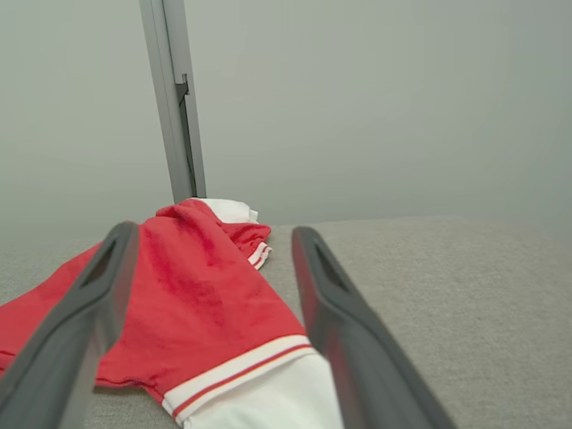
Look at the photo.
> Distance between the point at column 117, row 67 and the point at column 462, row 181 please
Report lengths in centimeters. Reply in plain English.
The vector from the point at column 117, row 67 to the point at column 462, row 181 has a length of 61 cm.
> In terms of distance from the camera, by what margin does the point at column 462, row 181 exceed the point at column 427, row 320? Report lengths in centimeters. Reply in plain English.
Compared with the point at column 427, row 320, the point at column 462, row 181 is farther from the lens by 42 cm.
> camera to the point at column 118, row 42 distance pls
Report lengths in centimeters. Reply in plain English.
The camera sees the point at column 118, row 42 at a depth of 58 cm.
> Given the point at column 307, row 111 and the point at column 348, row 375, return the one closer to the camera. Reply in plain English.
In this photo, of the point at column 307, row 111 and the point at column 348, row 375, the one closer to the camera is the point at column 348, row 375.
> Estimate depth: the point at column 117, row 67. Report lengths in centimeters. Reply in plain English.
Seen from the camera, the point at column 117, row 67 lies at a depth of 60 cm.
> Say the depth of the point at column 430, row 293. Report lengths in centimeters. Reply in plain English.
Measured from the camera, the point at column 430, row 293 is 33 cm away.
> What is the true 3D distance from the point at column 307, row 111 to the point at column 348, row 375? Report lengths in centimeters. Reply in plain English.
The vector from the point at column 307, row 111 to the point at column 348, row 375 has a length of 61 cm.
